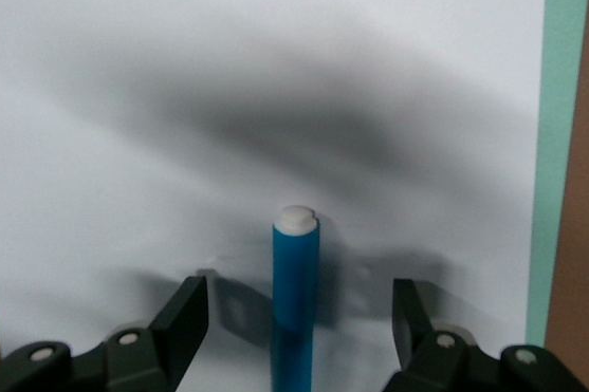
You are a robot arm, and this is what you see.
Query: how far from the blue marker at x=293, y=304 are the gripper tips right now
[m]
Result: 0.020 m
